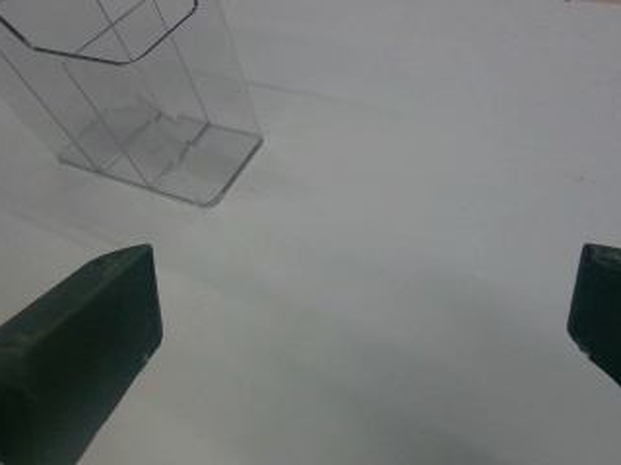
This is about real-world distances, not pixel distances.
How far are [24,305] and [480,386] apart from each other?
211 mm

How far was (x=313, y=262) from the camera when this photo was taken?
196 mm

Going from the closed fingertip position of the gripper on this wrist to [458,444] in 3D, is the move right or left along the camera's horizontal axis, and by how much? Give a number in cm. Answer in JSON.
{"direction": "right", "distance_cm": 3.9}

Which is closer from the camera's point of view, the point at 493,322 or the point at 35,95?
the point at 493,322

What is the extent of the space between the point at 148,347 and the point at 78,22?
0.207 meters

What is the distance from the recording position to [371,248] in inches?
7.66

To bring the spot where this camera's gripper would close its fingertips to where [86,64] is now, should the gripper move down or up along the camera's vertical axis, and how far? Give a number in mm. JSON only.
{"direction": "up", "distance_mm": 72}

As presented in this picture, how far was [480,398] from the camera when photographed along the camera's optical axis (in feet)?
0.491

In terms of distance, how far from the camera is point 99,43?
0.615ft

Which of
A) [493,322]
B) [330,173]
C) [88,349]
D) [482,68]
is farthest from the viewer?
[482,68]

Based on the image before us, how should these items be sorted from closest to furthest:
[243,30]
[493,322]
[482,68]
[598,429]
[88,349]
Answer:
[88,349]
[598,429]
[493,322]
[482,68]
[243,30]

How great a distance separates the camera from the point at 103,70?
0.166 meters

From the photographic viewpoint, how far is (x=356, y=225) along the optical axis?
8.03 inches

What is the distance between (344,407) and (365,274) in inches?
2.26

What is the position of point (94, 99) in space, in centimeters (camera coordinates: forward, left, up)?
(18.7, 9.5, 5.8)

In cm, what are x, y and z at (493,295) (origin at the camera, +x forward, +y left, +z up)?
(17.1, -7.6, -2.6)

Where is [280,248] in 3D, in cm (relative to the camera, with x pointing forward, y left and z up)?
(20.3, 1.4, -0.8)

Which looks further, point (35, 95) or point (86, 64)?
point (35, 95)

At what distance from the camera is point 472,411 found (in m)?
0.148

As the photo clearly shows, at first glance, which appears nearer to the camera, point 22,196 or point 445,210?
point 445,210

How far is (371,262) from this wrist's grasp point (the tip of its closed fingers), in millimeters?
80

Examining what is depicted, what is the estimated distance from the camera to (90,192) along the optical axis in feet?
0.820

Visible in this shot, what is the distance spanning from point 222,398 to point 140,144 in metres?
0.121

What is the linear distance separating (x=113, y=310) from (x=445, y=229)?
0.156m

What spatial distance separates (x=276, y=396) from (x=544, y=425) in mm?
96

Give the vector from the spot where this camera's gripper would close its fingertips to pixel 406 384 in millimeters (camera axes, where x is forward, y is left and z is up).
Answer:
(45, -24, -51)

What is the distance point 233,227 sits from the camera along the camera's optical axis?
216 millimetres
